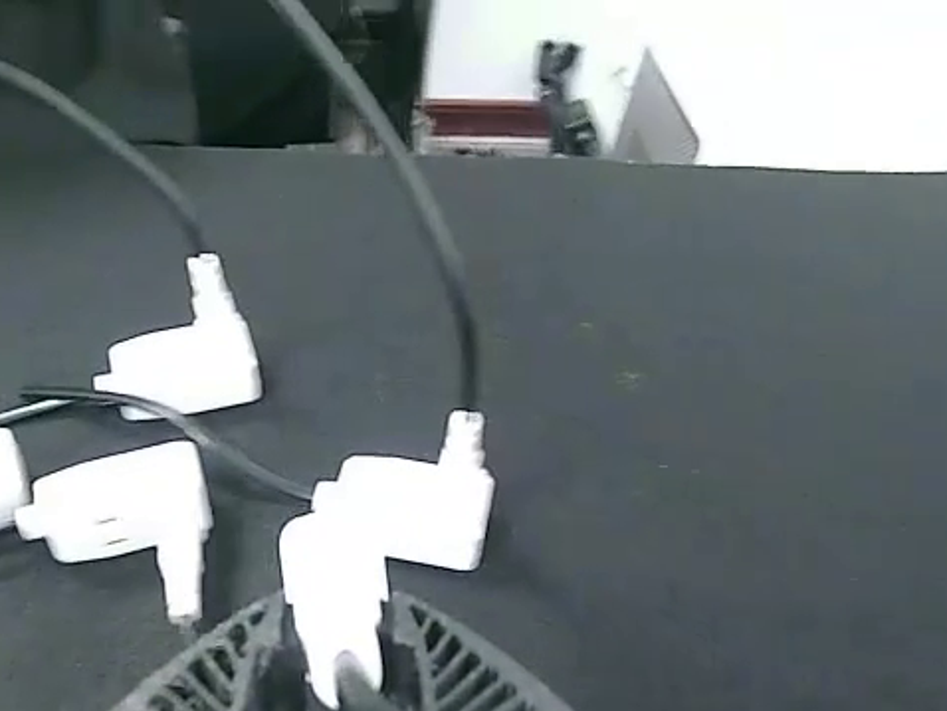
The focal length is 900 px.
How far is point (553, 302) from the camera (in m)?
0.36
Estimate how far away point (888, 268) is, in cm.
37.4
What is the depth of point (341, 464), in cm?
30.9
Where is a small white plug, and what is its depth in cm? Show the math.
Location: (426, 509)
Edge pixels: (340, 470), (492, 496)
Size in pixels = sqrt((492 - 340)^2 + (496 - 470)^2) = 154 px
Physical size: about 5.0 cm
Depth = focal length * physical size / size in pixels = 900 * 5.0 / 154 = 29.2 cm
